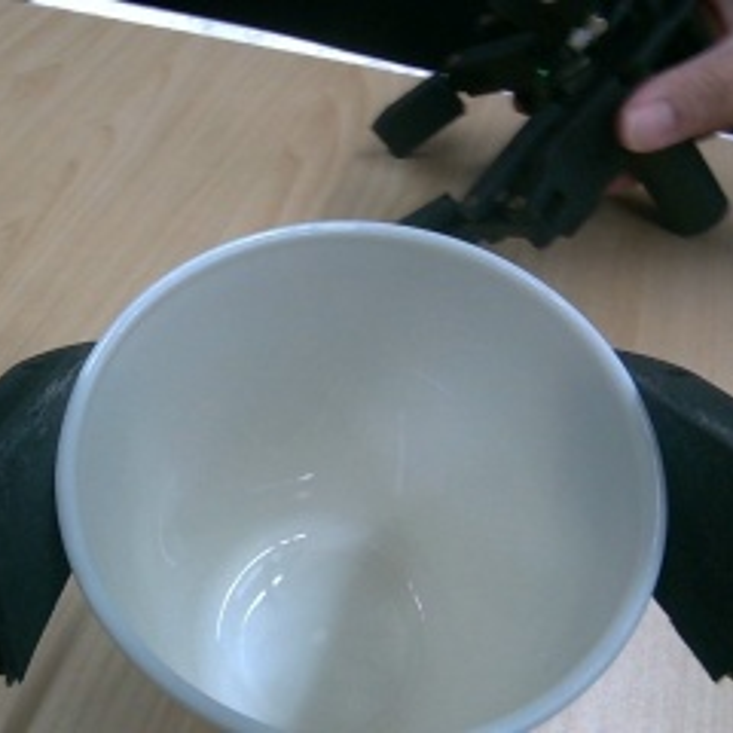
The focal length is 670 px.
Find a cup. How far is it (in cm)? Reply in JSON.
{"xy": [358, 474], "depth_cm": 11.7}
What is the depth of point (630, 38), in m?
0.216
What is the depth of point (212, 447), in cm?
10.2
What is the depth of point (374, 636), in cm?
11.2
